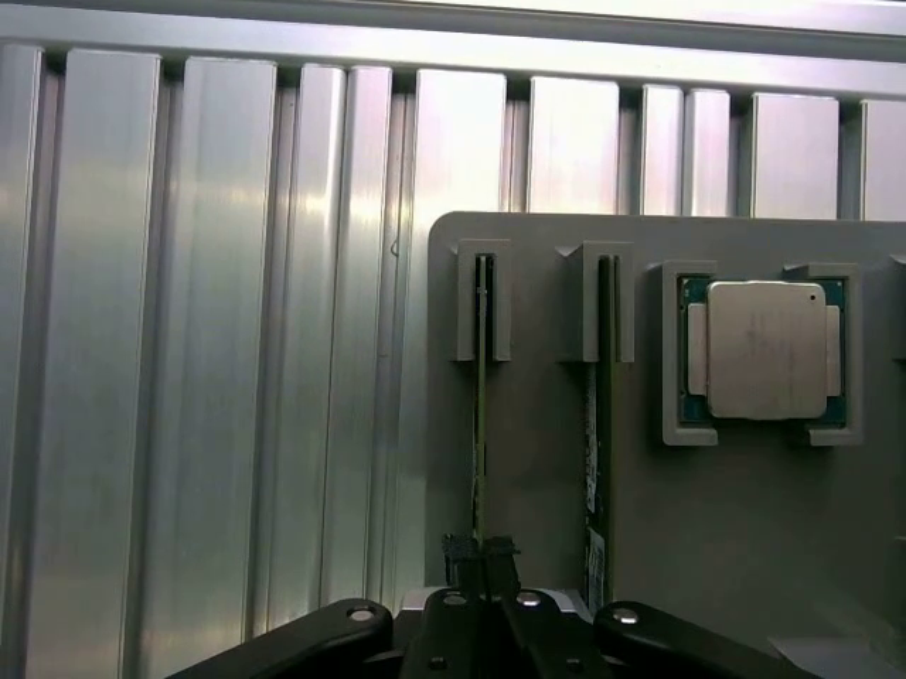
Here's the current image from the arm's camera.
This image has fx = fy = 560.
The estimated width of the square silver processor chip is 3.8 centimetres.
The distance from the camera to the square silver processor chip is 17.2 centimetres.
